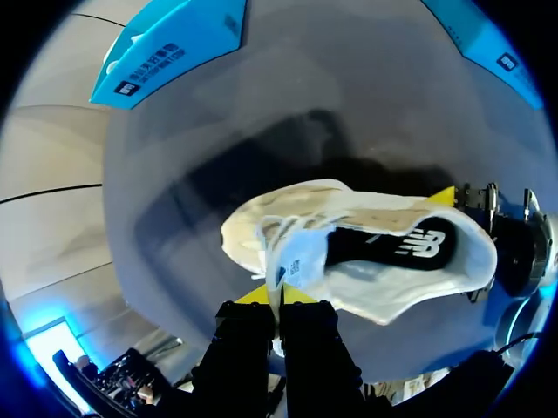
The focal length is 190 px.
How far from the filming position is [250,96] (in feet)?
0.728

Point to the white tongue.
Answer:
(293, 260)

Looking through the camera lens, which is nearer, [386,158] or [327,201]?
[327,201]

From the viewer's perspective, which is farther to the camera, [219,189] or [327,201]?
[219,189]

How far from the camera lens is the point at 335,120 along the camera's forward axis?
7.67 inches

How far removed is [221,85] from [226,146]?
4.37 inches

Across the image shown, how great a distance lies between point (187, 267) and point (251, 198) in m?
0.189

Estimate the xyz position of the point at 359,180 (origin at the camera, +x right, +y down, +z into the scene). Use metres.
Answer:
(0.095, -0.038, 0.198)

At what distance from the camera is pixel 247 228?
0.582 ft

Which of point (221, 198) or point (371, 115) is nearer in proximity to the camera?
point (371, 115)

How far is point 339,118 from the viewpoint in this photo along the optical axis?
7.59 inches

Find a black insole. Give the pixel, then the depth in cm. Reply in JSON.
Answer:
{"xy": [384, 247], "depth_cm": 16.3}

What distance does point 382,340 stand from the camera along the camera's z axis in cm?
21.0

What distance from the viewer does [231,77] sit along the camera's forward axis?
0.740ft

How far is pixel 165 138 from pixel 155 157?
0.045 meters

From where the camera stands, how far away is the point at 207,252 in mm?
281

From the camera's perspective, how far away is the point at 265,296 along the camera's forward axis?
0.322 ft

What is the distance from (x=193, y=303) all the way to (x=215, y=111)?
359 mm

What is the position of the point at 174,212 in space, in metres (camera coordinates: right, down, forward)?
(-0.184, -0.001, 0.294)
